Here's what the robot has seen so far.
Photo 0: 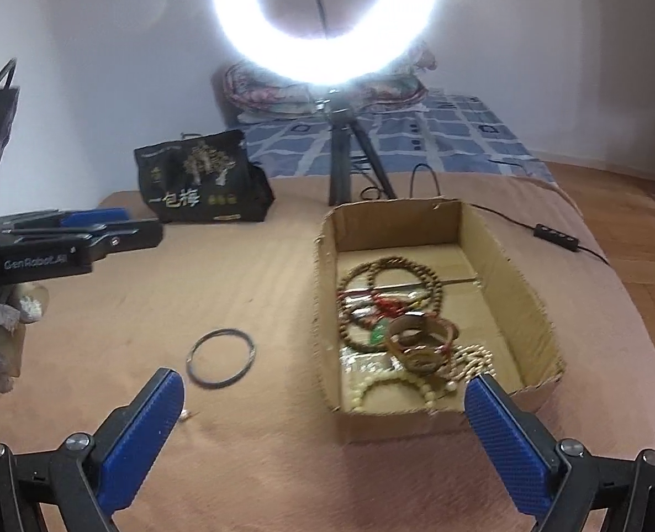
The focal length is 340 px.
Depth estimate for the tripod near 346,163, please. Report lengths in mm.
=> 410 mm
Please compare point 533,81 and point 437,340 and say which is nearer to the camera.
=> point 437,340
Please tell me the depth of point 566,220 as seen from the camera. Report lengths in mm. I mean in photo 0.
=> 432 mm
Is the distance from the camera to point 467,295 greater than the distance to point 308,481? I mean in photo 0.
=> yes
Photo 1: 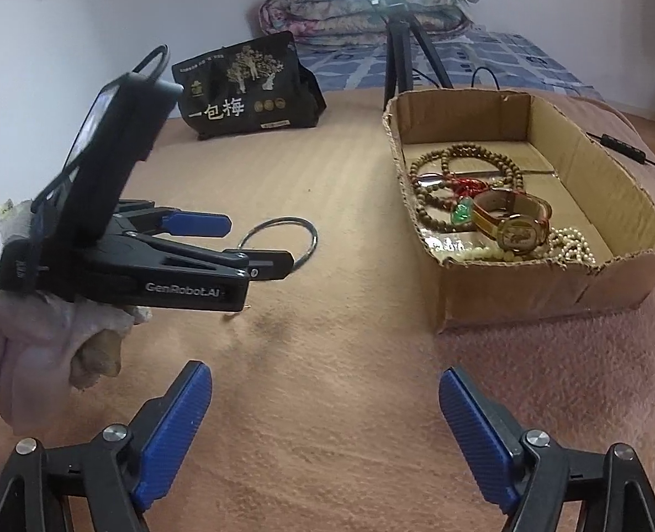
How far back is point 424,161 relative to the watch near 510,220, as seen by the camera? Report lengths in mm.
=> 115 mm
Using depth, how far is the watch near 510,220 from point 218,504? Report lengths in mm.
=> 241 mm
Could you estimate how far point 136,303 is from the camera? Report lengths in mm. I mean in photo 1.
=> 132 mm
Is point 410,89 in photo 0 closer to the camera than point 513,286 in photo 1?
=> no
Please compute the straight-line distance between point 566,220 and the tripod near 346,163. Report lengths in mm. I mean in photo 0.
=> 354 mm
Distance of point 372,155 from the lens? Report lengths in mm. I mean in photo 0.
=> 432 mm
